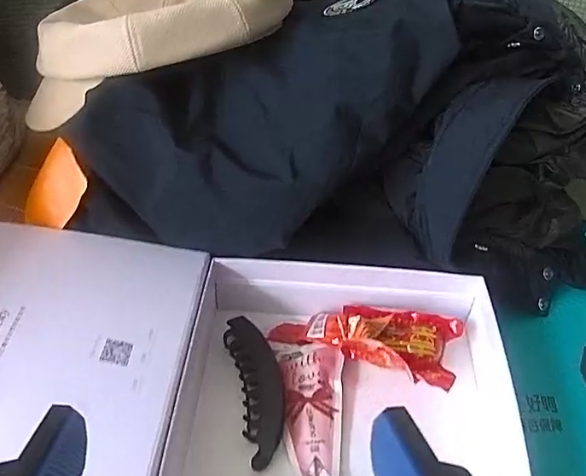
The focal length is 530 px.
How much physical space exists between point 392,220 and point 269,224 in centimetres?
12.4

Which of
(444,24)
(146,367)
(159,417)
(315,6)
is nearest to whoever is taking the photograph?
(159,417)

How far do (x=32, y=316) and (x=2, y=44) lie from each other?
0.420m

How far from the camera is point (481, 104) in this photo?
0.386 m

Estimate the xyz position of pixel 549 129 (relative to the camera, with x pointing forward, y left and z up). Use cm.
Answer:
(43.3, -23.6, 10.0)

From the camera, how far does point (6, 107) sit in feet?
1.578

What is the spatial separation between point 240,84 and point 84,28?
12.7 cm

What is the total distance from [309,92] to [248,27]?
0.228 ft

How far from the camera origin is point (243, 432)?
338 millimetres

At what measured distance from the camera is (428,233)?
402 millimetres

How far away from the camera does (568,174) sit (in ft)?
1.539

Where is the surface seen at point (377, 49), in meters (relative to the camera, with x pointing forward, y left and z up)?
(0.362, -0.064, 0.136)

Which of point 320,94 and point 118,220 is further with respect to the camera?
point 118,220

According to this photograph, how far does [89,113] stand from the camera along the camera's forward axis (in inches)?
14.31

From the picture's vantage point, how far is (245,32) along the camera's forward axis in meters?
0.370

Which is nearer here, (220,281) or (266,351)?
(266,351)

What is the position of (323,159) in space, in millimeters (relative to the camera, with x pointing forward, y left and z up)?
(364, -22, 54)

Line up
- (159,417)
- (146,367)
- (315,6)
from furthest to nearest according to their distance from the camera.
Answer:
1. (315,6)
2. (146,367)
3. (159,417)

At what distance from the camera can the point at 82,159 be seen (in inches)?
14.92

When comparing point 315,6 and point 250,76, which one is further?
point 315,6

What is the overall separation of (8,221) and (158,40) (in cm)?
21.0

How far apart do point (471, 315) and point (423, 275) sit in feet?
0.191

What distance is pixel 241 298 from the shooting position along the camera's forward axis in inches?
17.05
